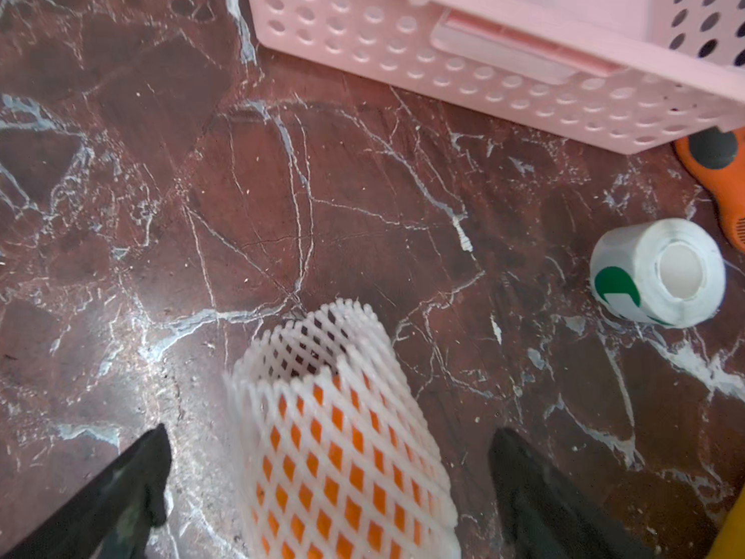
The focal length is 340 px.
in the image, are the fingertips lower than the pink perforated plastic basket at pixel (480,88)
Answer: yes
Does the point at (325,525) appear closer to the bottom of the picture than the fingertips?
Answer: yes
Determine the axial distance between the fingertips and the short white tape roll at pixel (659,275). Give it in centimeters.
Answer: around 9.3 centimeters
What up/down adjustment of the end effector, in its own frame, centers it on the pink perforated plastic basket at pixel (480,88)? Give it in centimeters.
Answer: 8.1 centimeters up
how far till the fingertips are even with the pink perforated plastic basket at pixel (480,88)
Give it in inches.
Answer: around 5.1 inches
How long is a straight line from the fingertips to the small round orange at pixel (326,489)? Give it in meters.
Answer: around 0.020 meters
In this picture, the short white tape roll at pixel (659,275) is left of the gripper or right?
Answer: right
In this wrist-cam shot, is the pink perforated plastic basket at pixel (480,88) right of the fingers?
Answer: yes
